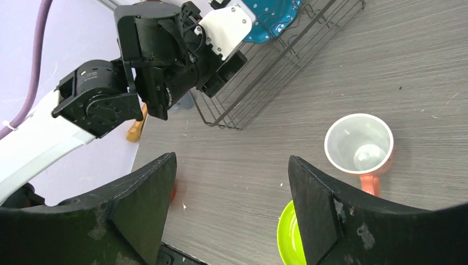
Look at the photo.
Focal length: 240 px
Moving the salmon-pink mug horizontally to reach the glossy round lime green plate at column 288, row 236: right or left?
=> left
quick one: in the image, would the glossy round lime green plate at column 288, row 236 go down or up to get to the salmon-pink mug?
=> up
If the gripper were moved 3 centimetres forward, would its fingertips pass beyond the glossy round lime green plate at column 288, row 236? Answer yes or no.
=> No.
